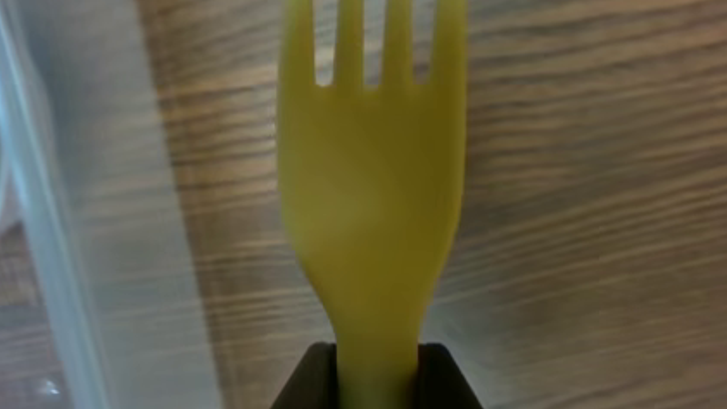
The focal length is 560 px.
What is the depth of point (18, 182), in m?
0.233
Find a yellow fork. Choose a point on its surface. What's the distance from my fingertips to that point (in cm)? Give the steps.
Where the fingertips would meet: pixel (372, 377), depth ≈ 9.5 cm
Yellow fork: pixel (372, 138), depth ≈ 8.9 cm
Forward = object depth - fingertip depth = 8.9 - 9.5 = -0.6 cm
Right of the fingertips ≈ 0.0 cm
Down from the fingertips ≈ -4.0 cm
Distance = √(forward² + right² + down²) = √((-0.6)² + 0.0² + (-4.0)²) = 4.0 cm
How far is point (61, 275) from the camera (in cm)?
24.1
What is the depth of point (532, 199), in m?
0.221
